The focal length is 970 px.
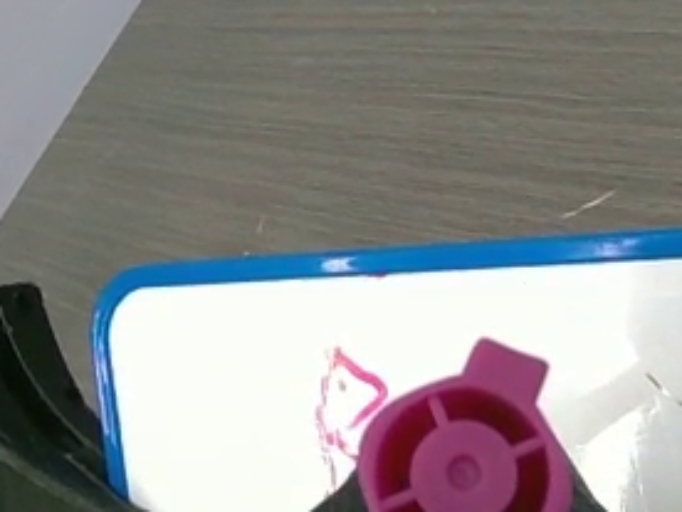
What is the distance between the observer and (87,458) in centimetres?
27.5

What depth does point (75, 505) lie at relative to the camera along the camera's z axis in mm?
259

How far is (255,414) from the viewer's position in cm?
24.3

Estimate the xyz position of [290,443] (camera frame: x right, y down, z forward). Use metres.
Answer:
(-0.012, 0.046, 0.238)

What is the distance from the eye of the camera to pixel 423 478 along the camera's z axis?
8.4 cm

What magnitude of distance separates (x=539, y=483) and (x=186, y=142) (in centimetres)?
51.5

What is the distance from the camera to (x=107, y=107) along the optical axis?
2.159 ft

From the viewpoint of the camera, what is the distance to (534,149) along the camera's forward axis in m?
0.418

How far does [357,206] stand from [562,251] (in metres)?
0.271

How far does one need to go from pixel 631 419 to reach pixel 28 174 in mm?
559

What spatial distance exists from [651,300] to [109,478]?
15.7cm

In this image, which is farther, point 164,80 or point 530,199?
point 164,80

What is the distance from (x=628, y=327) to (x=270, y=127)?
14.60 inches

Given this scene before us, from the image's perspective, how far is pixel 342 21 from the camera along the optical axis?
1.814ft

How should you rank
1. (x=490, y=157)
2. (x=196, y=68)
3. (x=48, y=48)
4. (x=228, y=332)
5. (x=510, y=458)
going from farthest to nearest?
1. (x=48, y=48)
2. (x=196, y=68)
3. (x=490, y=157)
4. (x=228, y=332)
5. (x=510, y=458)

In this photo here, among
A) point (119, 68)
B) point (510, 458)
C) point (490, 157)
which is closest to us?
point (510, 458)

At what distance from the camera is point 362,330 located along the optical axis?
225mm

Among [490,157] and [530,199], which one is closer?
[530,199]

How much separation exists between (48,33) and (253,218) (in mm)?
304

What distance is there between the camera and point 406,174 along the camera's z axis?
18.02 inches

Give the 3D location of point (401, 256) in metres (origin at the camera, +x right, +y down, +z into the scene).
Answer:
(0.014, 0.000, 0.221)

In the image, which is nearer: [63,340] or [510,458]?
[510,458]

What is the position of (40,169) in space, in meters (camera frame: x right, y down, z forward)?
(-0.192, -0.054, 0.669)
